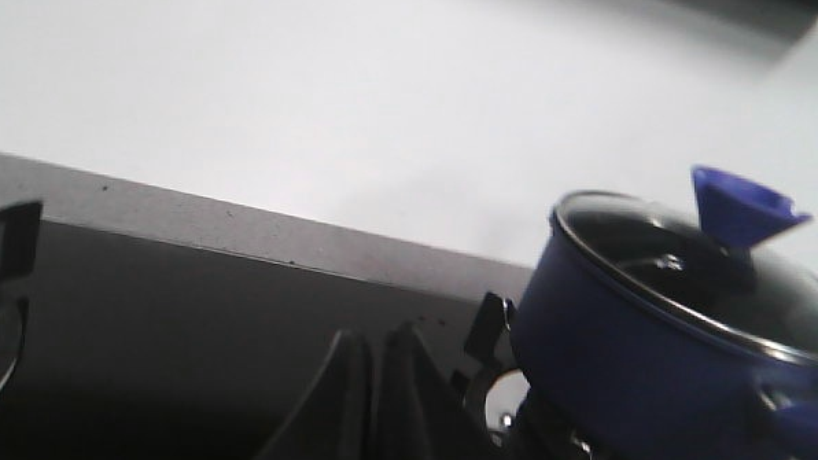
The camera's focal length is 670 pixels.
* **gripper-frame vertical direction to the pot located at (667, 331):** down
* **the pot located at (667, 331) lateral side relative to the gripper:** right
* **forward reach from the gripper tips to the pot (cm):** 15.7
